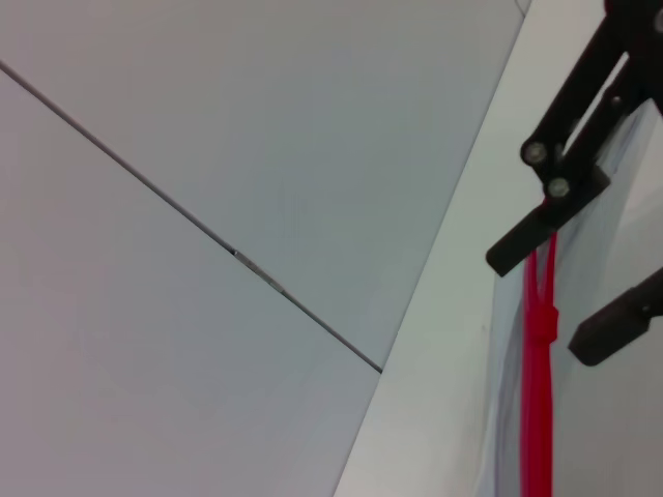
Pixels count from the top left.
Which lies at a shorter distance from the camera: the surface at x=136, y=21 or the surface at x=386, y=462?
the surface at x=136, y=21
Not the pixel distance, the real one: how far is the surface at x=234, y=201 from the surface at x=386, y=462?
approx. 21.3 cm
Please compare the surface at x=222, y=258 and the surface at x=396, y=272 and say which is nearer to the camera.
the surface at x=222, y=258
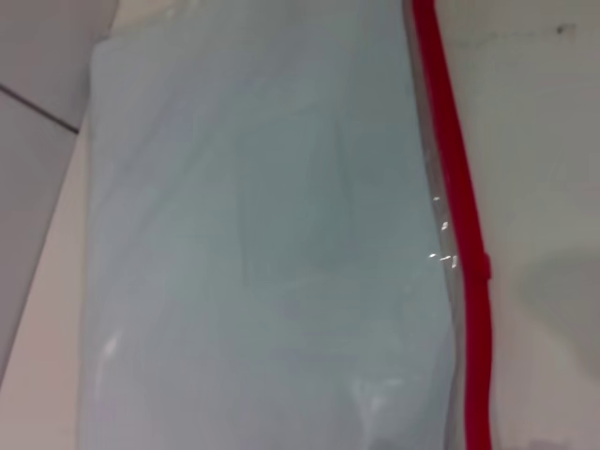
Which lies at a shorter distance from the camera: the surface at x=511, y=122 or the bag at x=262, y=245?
the surface at x=511, y=122
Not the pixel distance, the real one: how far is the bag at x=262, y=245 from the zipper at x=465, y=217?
approx. 10.9 cm
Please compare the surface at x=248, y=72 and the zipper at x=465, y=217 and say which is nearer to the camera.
the zipper at x=465, y=217
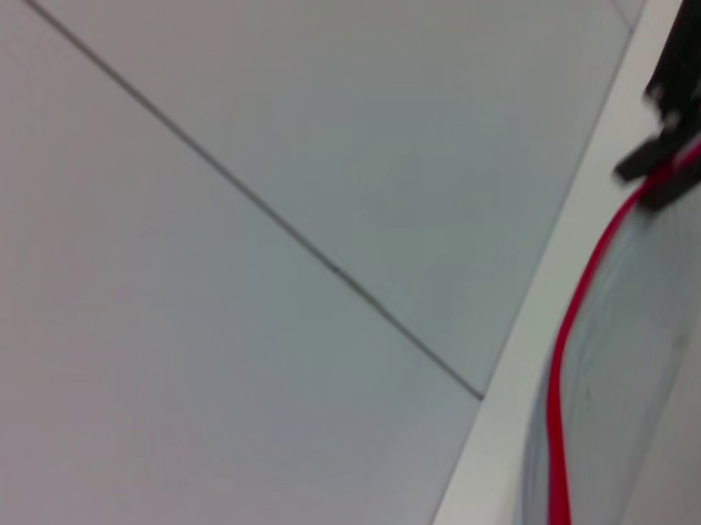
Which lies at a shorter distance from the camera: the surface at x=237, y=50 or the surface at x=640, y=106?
the surface at x=237, y=50
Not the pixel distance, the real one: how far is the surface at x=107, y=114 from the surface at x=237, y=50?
approx. 8.5 cm
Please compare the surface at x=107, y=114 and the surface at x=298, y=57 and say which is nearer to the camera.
the surface at x=107, y=114
